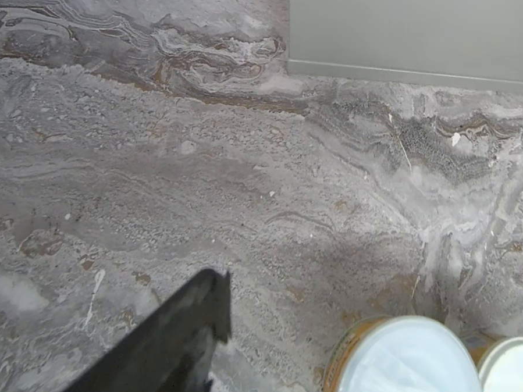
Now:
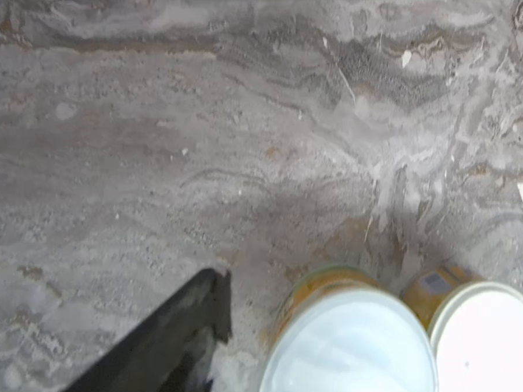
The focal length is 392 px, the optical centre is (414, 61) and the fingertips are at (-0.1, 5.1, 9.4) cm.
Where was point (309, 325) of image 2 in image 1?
[379, 341]
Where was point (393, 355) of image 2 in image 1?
[449, 381]
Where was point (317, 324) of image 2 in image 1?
[387, 341]
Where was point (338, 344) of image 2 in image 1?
[405, 361]
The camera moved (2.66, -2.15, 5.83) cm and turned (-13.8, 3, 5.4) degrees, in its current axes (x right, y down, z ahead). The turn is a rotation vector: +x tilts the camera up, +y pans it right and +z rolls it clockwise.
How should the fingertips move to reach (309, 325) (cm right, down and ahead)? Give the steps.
In image 1: (379, 341)
Lens distortion: small
Corrected for the turn = (379, 341) rotated by (13.8, -3, -5.4) degrees = (383, 221)
Shift in y = 221 - 325 = -104 px
Pixels from centre = 221 - 61 = 160 px
Depth = (focal length · move down - pixels from centre · move ahead) / shift = (392 · (-2.15) - 160 · 5.83) / (-104) = (-842.8 - 932.8) / (-104) = -1775.6 / (-104) = 17.1 cm
Right of the camera ≈ -4.6 cm
Down from the camera ≈ 10.8 cm
Offset = (right, down, depth) - fingertips = (-4.6, 10.8, 17.1) - (-0.1, 5.1, 9.4) = (-4.5, 5.7, 7.7) cm
Between the fingers? no
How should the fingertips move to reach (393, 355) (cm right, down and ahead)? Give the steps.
In image 1: (449, 381)
Lens distortion: small
Corrected for the turn = (449, 381) rotated by (13.8, -3, -5.4) degrees = (446, 244)
Shift in y = 244 - 355 = -111 px
Pixels from centre = 244 - 61 = 183 px
Depth = (focal length · move down - pixels from centre · move ahead) / shift = (392 · (-2.15) - 183 · 5.83) / (-111) = (-842.8 - 1066.89) / (-111) = -1909.69 / (-111) = 17.2 cm
Right of the camera ≈ -0.9 cm
Down from the camera ≈ 12.0 cm
Offset = (right, down, depth) - fingertips = (-0.9, 12.0, 17.2) - (-0.1, 5.1, 9.4) = (-0.8, 6.9, 7.8) cm
Between the fingers? no
